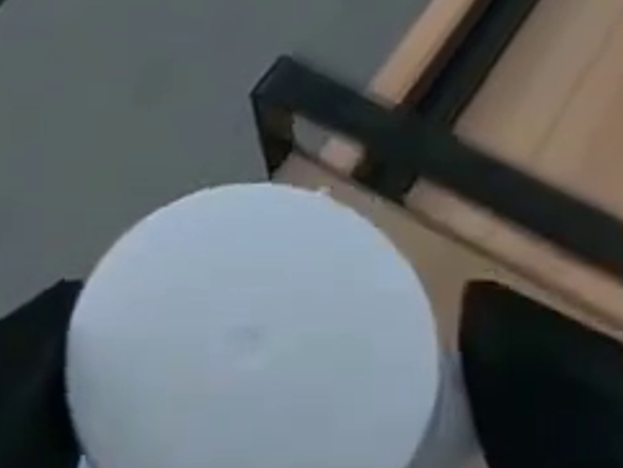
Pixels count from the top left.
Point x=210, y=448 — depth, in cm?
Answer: 7.8 cm.
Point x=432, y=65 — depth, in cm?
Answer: 33.7 cm.
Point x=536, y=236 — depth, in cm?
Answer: 14.1 cm.
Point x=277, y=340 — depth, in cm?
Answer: 8.2 cm.
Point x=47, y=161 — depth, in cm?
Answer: 122.4 cm.
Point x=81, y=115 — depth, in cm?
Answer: 125.2 cm.
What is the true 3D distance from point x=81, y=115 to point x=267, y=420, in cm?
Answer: 124.0 cm.
